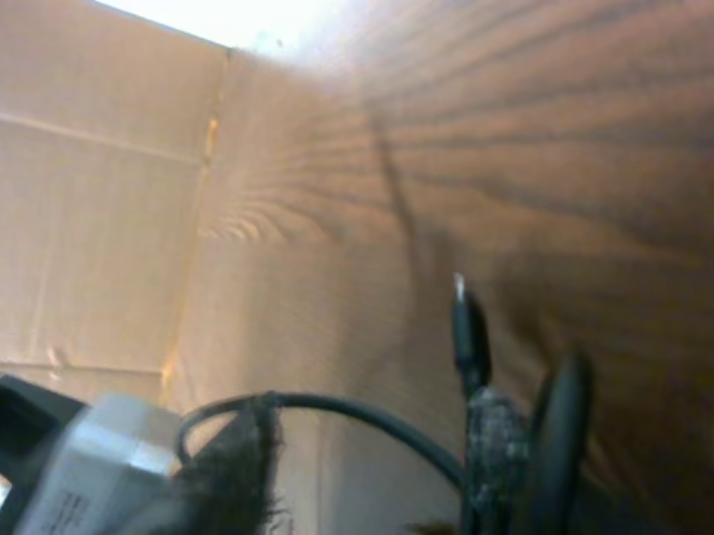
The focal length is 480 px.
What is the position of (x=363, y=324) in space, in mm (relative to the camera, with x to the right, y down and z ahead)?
(3, 24, 207)

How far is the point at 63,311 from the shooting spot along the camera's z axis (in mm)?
798

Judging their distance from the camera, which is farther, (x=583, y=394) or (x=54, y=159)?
(x=54, y=159)

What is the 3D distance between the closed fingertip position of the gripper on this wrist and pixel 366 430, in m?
0.099

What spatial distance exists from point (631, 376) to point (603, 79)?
69 mm

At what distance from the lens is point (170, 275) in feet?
2.821

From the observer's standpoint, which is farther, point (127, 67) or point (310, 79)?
point (127, 67)

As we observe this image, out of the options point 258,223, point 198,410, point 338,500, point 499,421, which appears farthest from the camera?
point 198,410

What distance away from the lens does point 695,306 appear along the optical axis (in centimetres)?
8.7

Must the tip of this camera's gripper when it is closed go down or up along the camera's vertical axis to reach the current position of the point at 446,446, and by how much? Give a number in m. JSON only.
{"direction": "down", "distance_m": 0.019}

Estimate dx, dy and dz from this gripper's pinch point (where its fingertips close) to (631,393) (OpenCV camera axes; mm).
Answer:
(53, -9, 0)

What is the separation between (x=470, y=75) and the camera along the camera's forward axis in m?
0.165

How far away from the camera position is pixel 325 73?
318mm

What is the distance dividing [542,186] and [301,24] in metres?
0.345

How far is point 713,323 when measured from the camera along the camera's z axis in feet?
0.274

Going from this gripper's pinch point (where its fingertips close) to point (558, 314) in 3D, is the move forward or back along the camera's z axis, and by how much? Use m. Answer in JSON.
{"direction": "forward", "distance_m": 0.020}

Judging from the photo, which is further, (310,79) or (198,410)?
(198,410)

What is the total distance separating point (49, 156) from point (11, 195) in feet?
0.274

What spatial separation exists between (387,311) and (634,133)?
0.359 ft

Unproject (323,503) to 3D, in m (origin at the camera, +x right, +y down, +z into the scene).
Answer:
(-0.015, 0.104, 0.213)

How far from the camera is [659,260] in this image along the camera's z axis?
94mm

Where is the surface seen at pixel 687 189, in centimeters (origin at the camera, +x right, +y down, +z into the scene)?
(6.4, -1.5, 9.1)

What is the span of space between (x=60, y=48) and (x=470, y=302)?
0.886 meters

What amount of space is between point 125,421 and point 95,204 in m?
0.796

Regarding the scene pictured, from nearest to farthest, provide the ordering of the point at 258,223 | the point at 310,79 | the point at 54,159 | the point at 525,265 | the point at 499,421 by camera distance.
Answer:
1. the point at 499,421
2. the point at 525,265
3. the point at 310,79
4. the point at 258,223
5. the point at 54,159

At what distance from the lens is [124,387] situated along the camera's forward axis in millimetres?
843

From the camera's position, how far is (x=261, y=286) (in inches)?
14.80
